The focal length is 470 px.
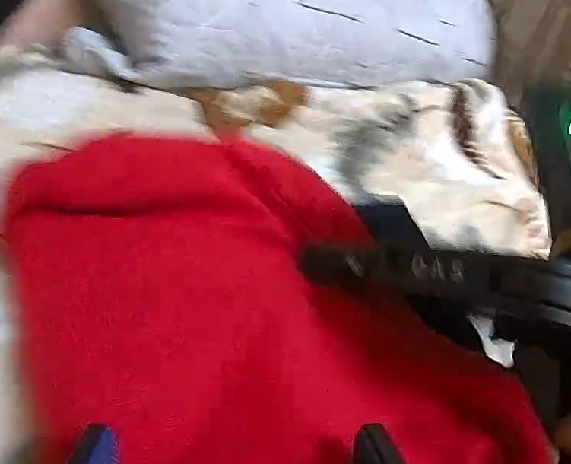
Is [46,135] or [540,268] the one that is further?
[46,135]

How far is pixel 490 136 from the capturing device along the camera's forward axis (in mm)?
526

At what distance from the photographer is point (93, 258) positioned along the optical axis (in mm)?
190

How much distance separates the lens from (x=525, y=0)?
578 millimetres

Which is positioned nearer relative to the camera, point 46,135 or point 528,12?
point 46,135

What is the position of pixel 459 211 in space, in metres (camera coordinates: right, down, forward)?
(0.159, -0.023, 0.407)

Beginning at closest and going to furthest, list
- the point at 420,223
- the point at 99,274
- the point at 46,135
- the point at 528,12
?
the point at 99,274
the point at 46,135
the point at 420,223
the point at 528,12

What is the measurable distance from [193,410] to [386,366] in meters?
0.075

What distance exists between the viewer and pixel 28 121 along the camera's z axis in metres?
0.330

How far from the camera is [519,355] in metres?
0.168

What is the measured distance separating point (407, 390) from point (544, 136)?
110 mm

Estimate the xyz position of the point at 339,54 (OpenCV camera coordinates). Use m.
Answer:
(0.060, -0.189, 0.468)

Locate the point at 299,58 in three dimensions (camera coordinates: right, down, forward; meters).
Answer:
(0.017, -0.174, 0.444)

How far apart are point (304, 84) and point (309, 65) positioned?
22 millimetres

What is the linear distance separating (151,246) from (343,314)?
8.7 cm

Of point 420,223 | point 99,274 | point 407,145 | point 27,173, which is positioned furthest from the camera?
point 407,145

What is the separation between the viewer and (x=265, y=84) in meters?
0.440

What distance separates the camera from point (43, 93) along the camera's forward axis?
36.5 centimetres

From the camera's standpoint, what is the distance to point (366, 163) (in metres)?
0.416

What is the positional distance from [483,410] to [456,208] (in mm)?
284

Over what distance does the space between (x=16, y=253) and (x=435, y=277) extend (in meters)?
0.182

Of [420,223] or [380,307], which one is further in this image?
[420,223]

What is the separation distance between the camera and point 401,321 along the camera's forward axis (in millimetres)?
186
